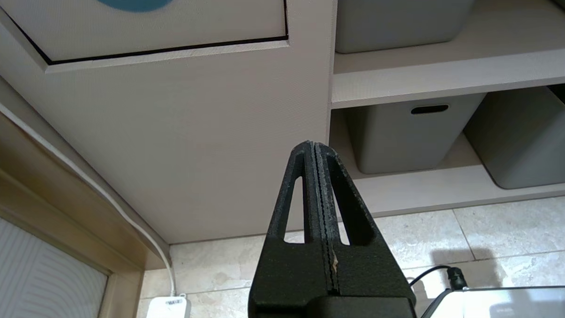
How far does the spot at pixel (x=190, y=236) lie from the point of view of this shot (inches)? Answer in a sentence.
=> In camera coordinates, the spot at pixel (x=190, y=236) has a depth of 28.6 in.
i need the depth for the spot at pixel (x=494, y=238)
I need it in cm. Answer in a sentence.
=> Seen from the camera, the spot at pixel (x=494, y=238) lies at a depth of 74.4 cm.
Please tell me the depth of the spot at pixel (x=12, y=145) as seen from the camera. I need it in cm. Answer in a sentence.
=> The distance between the lens and the spot at pixel (x=12, y=145) is 39.4 cm.
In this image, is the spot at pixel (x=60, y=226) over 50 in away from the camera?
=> No.
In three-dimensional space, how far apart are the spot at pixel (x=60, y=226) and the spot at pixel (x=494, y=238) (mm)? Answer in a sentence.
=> A straight line from the spot at pixel (x=60, y=226) to the spot at pixel (x=494, y=238) would be 930 mm long.
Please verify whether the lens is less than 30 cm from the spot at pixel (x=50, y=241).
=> No.
